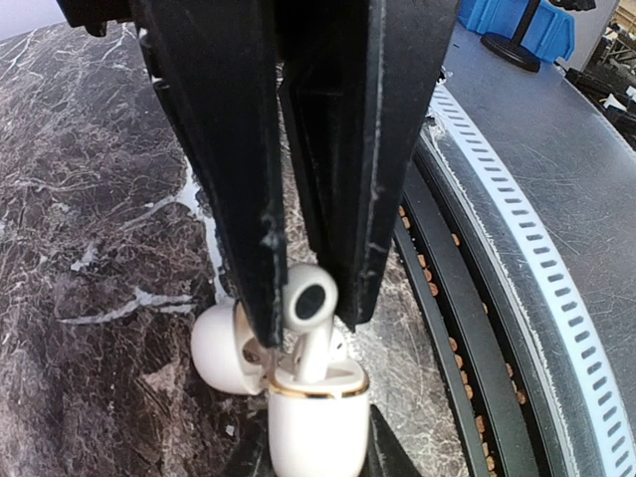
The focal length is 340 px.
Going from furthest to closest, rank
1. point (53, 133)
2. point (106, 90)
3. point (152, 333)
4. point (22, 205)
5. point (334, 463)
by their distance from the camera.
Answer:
point (106, 90), point (53, 133), point (22, 205), point (152, 333), point (334, 463)

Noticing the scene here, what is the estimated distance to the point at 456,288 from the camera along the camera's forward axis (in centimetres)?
17.6

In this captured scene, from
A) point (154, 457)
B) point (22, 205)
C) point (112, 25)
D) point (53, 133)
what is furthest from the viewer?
point (112, 25)

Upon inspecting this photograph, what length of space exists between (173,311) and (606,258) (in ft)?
1.017

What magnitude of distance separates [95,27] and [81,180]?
5.73 inches

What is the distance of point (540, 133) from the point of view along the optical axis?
301 mm

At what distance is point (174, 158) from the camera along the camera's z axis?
0.663 ft

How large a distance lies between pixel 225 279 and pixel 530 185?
0.241m

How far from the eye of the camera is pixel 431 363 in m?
0.150

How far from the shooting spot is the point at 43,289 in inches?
5.39

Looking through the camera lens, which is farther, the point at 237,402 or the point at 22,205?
the point at 22,205

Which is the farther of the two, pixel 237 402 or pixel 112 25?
pixel 112 25

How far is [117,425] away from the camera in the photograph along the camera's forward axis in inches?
4.36

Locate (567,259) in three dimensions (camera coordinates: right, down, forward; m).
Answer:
(0.180, 0.015, 0.200)

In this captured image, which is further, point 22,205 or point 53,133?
point 53,133

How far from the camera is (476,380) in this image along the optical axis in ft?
0.485

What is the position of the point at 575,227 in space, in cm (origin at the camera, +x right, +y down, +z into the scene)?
(20.9, -0.9, 22.3)

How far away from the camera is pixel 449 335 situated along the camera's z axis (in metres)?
0.169

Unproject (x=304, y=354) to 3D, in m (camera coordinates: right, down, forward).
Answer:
(-0.003, 0.023, 0.066)

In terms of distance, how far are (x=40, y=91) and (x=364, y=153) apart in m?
0.361

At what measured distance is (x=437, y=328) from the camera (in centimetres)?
16.2

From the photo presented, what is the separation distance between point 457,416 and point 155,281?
158 millimetres

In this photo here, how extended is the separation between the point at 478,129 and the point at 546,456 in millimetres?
259
